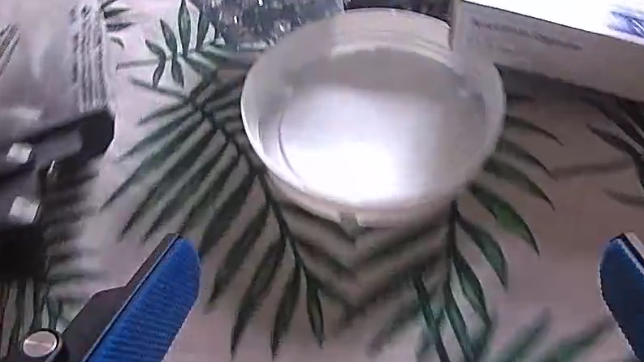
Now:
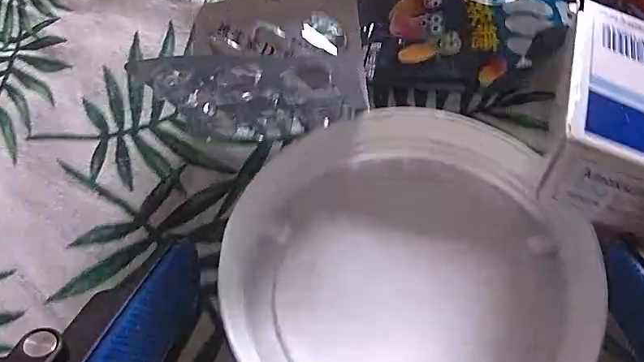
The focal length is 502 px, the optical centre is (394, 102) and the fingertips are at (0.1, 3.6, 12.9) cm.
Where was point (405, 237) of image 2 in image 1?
[372, 95]
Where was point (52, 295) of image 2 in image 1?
[123, 155]
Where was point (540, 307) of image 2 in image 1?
[464, 127]
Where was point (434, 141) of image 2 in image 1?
[387, 31]
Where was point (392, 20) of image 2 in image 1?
out of view
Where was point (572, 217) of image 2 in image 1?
[479, 62]
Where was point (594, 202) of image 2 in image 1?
[487, 45]
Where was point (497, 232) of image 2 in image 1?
[436, 87]
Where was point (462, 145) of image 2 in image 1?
[406, 31]
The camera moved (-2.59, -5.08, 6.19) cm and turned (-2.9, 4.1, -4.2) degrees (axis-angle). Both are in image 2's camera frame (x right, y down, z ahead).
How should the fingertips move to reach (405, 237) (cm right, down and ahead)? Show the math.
Match in image 1: (372, 95)
Lens distortion: small
Corrected for the turn = (372, 95) rotated by (2.9, -4.1, 4.2) degrees = (337, 67)
Parallax in y = 67 - 237 = -170 px
Pixels from centre = 67 - 102 = -35 px
Depth = (focal length · move down - pixels from centre · move ahead) / parallax = (502 · (-5.08) - (-35) · 6.19) / (-170) = (-2550.16 - (-216.65)) / (-170) = -2333.51 / (-170) = 13.7 cm
Right of the camera = (x - centre x) · depth / focal length = (405 - 394) · 13.7 / 502 = 0.3 cm
Down from the camera = (y - centre y) · depth / focal length = (237 - 102) · 13.7 / 502 = 3.7 cm
From the fingertips = (right, down, depth) - fingertips = (0.3, 3.7, 13.7) - (0.1, 3.6, 12.9) = (0.2, 0.1, 0.8) cm
Between the fingers? maybe
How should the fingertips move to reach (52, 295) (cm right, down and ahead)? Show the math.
Match in image 1: (123, 155)
Lens distortion: too large to triangulate
Depth by eye ≈ 11.0 cm
Right of the camera ≈ -9.7 cm
Down from the camera ≈ 5.5 cm
From the fingertips = (right, down, depth) - fingertips = (-9.7, 5.5, 11.0) - (0.1, 3.6, 12.9) = (-9.8, 1.9, -1.9) cm
Between the fingers? no
